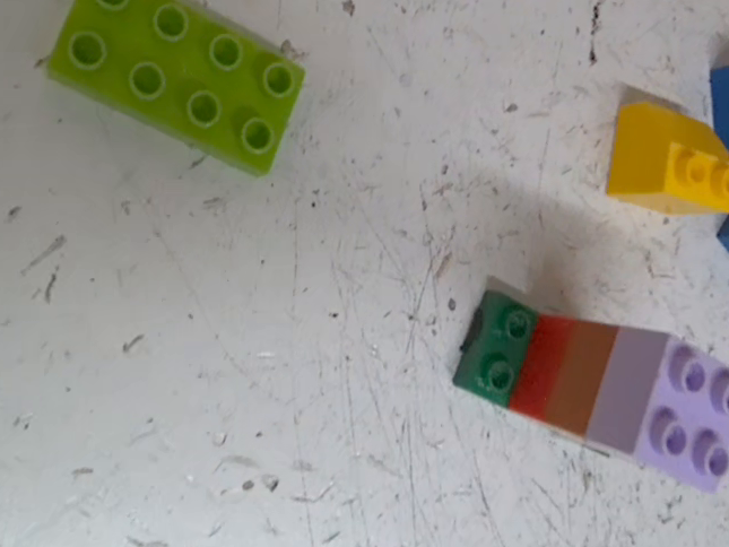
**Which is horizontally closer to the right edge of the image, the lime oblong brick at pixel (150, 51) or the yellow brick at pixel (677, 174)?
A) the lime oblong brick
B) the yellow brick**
B) the yellow brick

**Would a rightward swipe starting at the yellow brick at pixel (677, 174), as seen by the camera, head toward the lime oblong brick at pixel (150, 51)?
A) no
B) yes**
A) no

